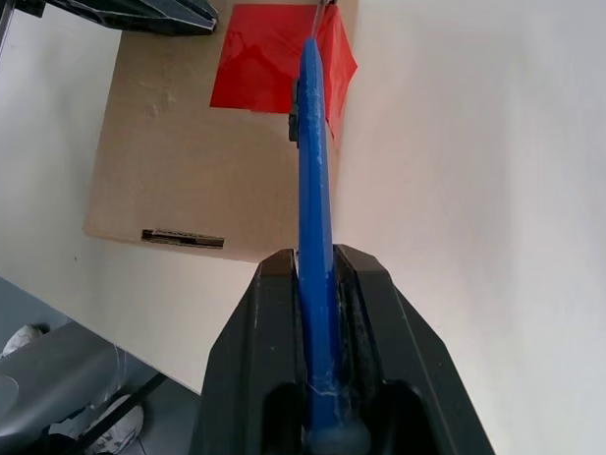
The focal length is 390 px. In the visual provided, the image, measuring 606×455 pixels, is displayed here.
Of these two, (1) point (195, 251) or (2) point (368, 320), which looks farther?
(1) point (195, 251)

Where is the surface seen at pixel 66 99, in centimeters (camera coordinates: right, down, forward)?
(-16.1, -8.7, 25.6)

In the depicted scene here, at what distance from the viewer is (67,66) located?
0.26 m

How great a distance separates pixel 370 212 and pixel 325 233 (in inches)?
5.27

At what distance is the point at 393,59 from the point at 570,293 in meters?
0.15

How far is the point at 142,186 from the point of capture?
0.15 metres

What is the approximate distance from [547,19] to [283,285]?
0.725 feet

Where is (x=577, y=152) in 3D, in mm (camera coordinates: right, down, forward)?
(135, -37, 192)

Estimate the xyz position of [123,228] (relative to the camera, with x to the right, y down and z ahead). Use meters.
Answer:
(-0.071, 0.000, 0.150)

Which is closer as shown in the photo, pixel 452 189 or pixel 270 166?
pixel 270 166

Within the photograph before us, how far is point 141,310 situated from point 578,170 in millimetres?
245

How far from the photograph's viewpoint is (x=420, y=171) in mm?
206

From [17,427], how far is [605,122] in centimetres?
47.4

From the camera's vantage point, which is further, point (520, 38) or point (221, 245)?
point (520, 38)

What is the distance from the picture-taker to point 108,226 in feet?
0.50

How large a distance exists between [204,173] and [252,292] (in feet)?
0.29

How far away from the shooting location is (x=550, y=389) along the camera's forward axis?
181 millimetres

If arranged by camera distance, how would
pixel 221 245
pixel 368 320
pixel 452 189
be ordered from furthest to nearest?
pixel 452 189 > pixel 221 245 > pixel 368 320

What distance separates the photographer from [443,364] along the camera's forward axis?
62 millimetres

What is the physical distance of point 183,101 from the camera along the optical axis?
15.4cm

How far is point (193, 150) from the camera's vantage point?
151 millimetres

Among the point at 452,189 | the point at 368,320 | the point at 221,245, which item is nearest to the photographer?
the point at 368,320

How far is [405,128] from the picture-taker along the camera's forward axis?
21.0 cm
